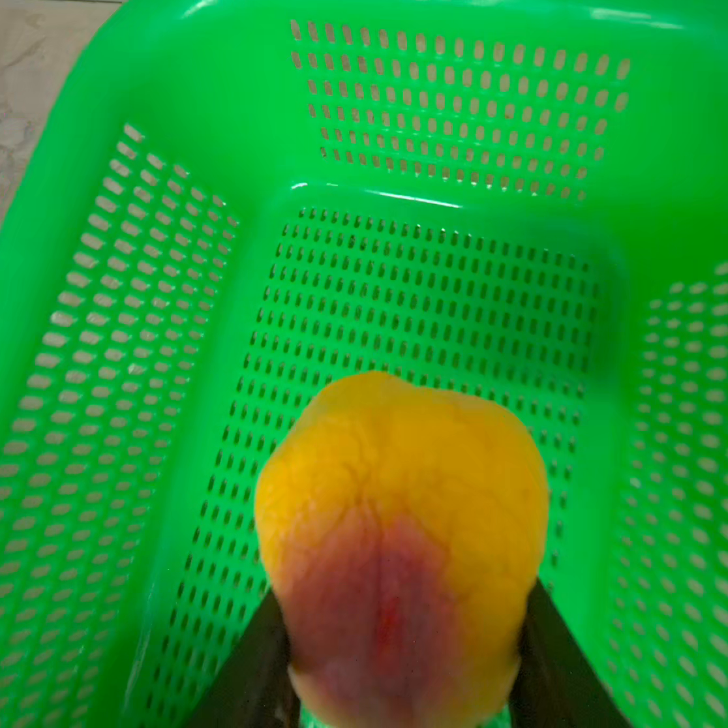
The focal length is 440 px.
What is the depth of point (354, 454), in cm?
8.1
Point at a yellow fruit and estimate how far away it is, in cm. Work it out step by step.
Location: (402, 485)
Endpoints: (260, 550), (543, 550)
Size in the image = 543 - 260 = 283 px
Physical size: about 5.1 cm
Distance = focal length * physical size / size in the image = 440 * 5.1 / 283 = 7.9 cm
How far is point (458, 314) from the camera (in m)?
0.219
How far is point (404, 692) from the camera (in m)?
0.071
